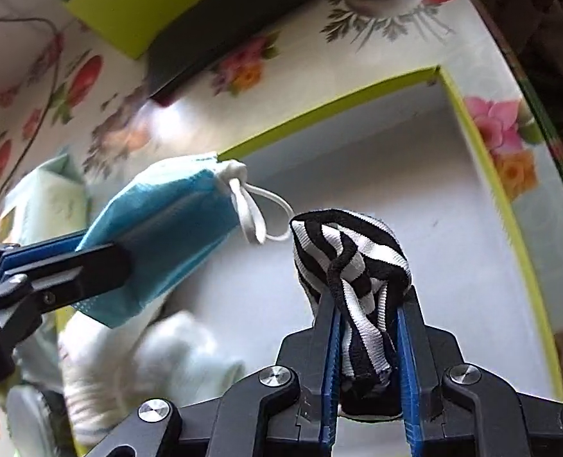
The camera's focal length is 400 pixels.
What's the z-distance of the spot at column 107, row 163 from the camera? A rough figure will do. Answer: ~12 inches.
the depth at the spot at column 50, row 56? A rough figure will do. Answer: ~19 inches.
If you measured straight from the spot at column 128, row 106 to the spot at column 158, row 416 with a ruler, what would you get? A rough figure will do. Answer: ~12 inches.
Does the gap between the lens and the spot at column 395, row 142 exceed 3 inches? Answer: Yep.
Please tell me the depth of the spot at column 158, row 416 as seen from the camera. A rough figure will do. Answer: ~3 inches.
